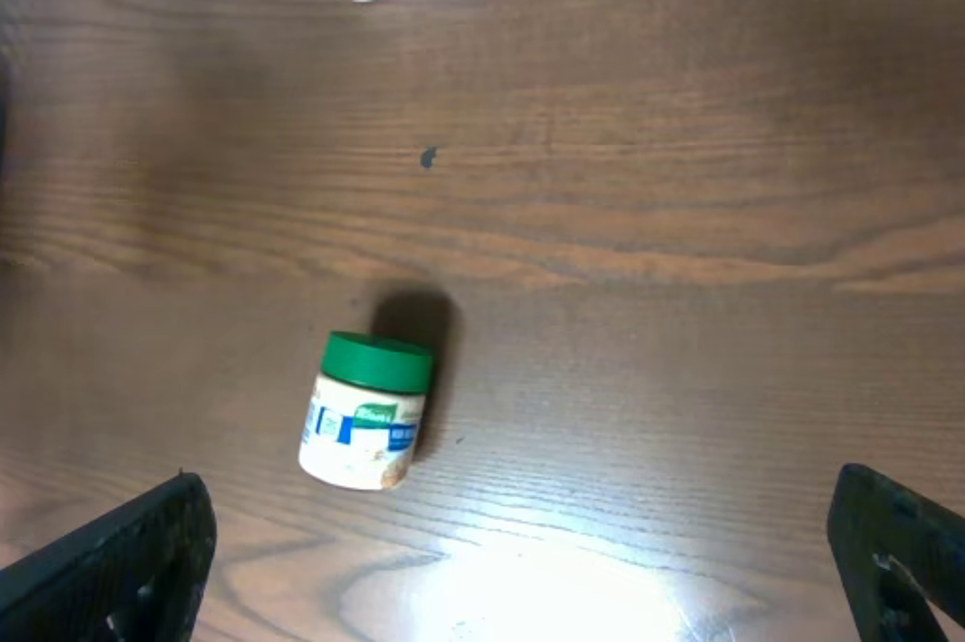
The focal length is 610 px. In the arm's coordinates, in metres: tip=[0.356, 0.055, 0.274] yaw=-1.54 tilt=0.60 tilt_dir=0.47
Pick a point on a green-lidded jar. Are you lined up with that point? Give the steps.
Green-lidded jar: at (376, 369)
Going straight down, the gripper lands at: (643, 408)
Error right in the image: about -0.145 m
Error up in the image: about 0.021 m
Image right, in the arm's axes = (cos(yaw), sin(yaw)) = (cos(-1.54), sin(-1.54)) = (0.031, -1.000)
Image up, in the arm's axes = (-sin(yaw), cos(yaw)) = (1.000, 0.031)
Move = error right * image right + error up * image up = -0.145 * (0.031, -1.000) + 0.021 * (1.000, 0.031) = (0.017, 0.146) m
Goal = tip + move = (0.356, 0.055) + (0.017, 0.146) = (0.373, 0.201) m
Length of the move = sqrt(0.017^2 + 0.146^2) = 0.147 m
Lined up (within 0.02 m)? 0.147 >= 0.02, so no
